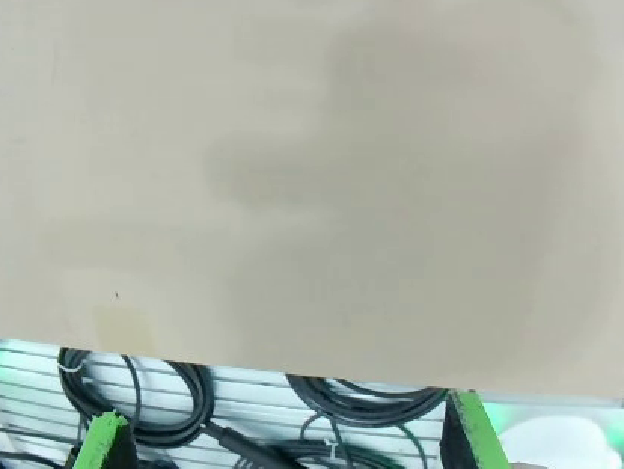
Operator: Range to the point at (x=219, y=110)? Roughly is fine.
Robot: 26 cm
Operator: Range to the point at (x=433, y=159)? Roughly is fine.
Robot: 26 cm
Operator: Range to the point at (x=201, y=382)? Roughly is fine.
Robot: 54 cm
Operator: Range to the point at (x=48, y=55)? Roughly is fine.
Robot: 26 cm
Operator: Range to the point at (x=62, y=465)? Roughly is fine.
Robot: 68 cm
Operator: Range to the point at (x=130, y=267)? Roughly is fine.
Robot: 32 cm
